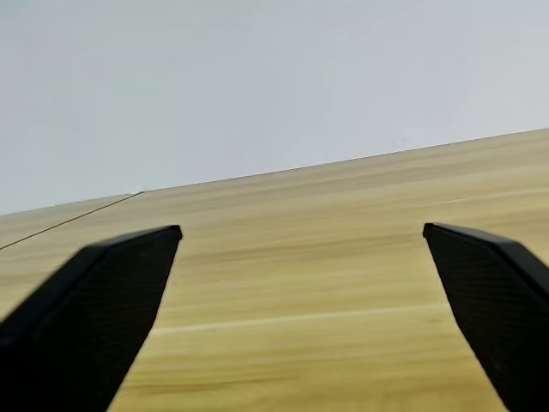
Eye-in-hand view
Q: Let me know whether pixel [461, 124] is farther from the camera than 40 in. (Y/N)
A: N.
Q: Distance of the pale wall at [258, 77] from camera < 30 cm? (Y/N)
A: N.
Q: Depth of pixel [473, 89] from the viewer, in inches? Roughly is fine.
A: 21 in.
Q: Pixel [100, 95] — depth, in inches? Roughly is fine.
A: 22 in.
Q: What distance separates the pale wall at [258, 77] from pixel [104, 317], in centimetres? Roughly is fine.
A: 58 cm.
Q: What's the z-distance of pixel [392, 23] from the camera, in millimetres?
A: 498 mm.
